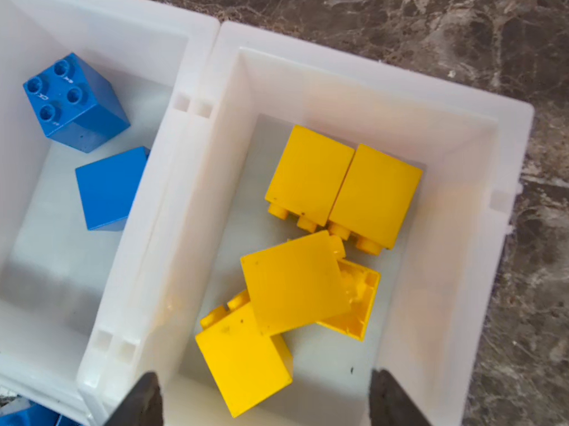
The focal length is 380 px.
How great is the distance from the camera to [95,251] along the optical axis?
21.9cm

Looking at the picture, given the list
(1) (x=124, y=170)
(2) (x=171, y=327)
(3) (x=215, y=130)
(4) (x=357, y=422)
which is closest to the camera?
(3) (x=215, y=130)

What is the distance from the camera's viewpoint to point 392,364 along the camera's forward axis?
18.2 centimetres

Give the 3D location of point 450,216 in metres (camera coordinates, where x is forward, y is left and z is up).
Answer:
(0.159, -0.067, -0.001)

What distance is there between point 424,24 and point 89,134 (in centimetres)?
20.2

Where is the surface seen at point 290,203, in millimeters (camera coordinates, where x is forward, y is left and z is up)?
(183, -2, 5)

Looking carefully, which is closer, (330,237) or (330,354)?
(330,237)

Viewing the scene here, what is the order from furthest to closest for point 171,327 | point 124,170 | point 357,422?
point 357,422
point 124,170
point 171,327

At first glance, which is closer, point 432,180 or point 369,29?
point 432,180

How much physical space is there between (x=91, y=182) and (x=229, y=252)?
0.266 ft

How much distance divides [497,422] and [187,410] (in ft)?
0.51

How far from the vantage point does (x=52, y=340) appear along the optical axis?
197 millimetres

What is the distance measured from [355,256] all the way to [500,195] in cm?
8.9

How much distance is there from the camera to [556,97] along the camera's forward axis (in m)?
0.21

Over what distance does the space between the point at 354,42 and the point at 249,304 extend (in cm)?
15.3

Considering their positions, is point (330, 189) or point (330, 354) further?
point (330, 354)

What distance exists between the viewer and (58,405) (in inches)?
7.22

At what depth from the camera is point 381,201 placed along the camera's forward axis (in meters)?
0.18

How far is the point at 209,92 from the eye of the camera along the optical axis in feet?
0.46

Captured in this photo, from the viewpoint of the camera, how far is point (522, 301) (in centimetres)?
21.0

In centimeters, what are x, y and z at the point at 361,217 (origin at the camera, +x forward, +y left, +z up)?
(18.1, -3.5, -0.1)

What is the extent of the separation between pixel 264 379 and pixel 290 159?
9.6 centimetres

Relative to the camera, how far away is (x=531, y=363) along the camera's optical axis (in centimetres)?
20.8
